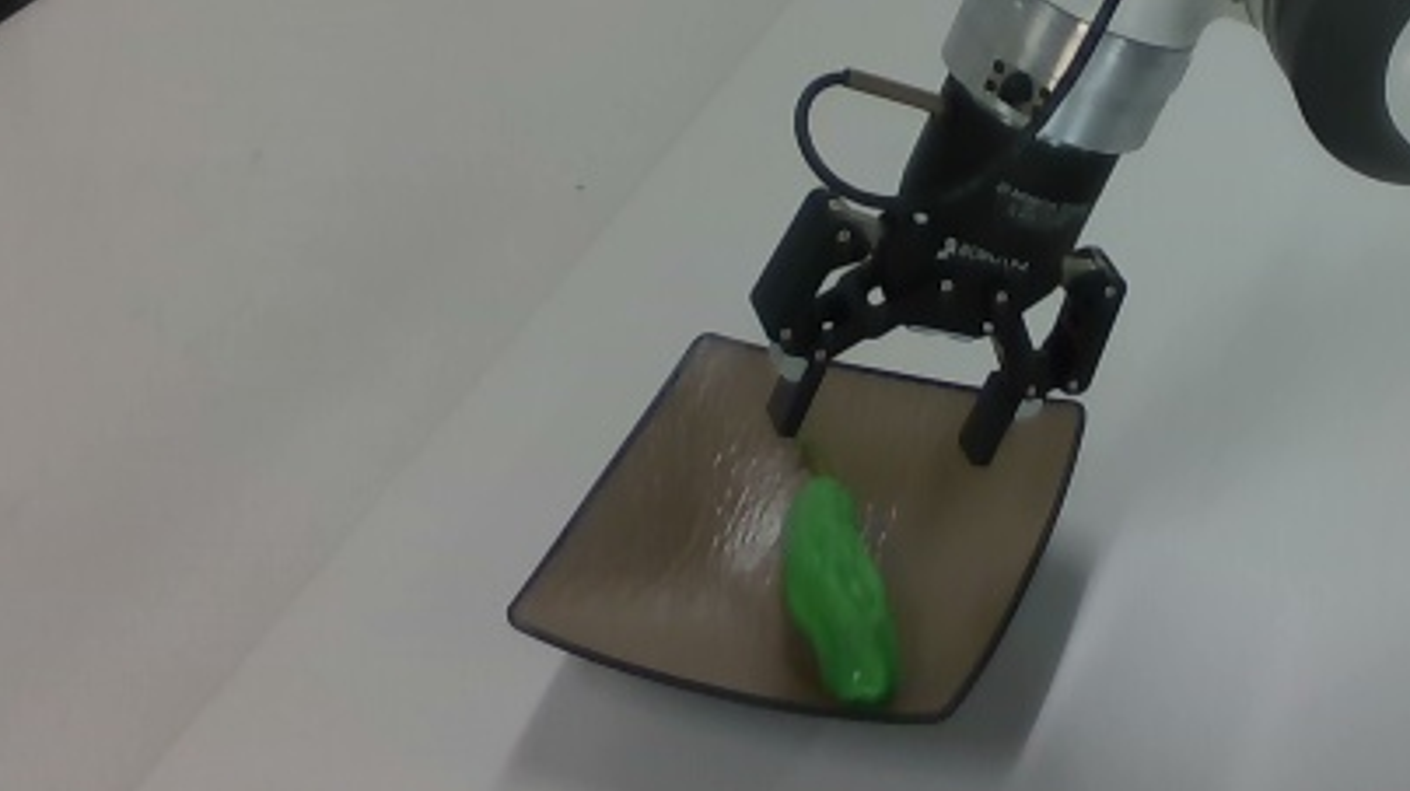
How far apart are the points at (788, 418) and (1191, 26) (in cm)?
22.9
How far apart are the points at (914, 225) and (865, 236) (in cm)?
2.0
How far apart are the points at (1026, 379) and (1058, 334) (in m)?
0.029
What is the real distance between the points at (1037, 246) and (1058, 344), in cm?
10.2
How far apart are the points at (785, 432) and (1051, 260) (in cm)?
13.2
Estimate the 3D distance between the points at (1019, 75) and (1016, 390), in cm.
16.6
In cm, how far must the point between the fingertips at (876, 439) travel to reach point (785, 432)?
4.9
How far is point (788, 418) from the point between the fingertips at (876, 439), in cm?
5.0
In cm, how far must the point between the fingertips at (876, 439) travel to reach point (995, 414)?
5.1
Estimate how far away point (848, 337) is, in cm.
84.3
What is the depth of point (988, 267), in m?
0.848
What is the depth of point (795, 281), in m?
0.822
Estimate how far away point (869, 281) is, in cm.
86.2
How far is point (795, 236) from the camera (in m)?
0.832
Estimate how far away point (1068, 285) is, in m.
0.875
